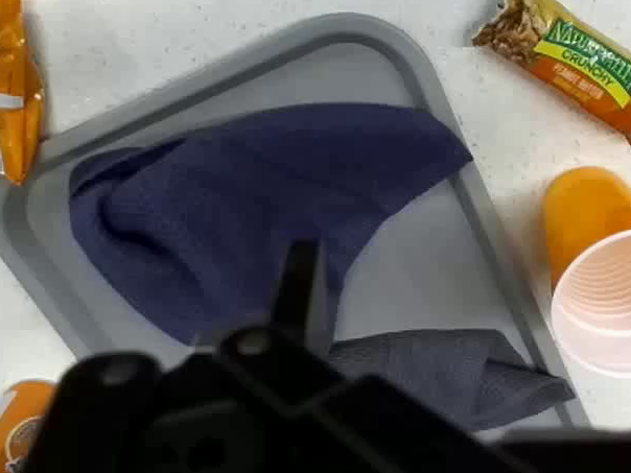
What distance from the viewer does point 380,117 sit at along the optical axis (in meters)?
0.45

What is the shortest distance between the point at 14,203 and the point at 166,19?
0.517 ft

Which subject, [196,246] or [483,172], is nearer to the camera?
[196,246]

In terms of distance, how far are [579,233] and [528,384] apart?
154mm

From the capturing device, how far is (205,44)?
0.46 metres

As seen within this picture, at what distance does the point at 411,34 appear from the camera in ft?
1.45

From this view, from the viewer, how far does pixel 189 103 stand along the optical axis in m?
0.47

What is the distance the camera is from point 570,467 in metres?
0.09

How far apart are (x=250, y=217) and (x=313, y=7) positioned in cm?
12.8

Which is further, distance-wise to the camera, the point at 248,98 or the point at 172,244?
the point at 248,98

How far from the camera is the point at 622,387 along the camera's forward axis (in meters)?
0.55

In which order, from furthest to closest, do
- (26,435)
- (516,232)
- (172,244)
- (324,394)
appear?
(26,435) → (516,232) → (172,244) → (324,394)

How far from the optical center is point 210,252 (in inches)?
17.02

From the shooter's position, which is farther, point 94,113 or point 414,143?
point 94,113

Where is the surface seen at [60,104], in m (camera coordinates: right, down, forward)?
(-0.157, -0.082, 0.483)

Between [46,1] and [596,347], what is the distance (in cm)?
37.2

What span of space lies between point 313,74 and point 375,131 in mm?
51

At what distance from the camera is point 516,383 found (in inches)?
20.44

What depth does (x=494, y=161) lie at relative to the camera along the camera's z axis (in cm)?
47.5

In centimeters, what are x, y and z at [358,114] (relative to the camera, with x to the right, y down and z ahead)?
(2.6, -7.3, 44.8)

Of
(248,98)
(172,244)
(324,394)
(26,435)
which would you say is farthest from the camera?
(26,435)

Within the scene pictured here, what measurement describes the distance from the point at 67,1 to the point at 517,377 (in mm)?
374

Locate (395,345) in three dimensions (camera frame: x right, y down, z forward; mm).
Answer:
(55, 74, 526)
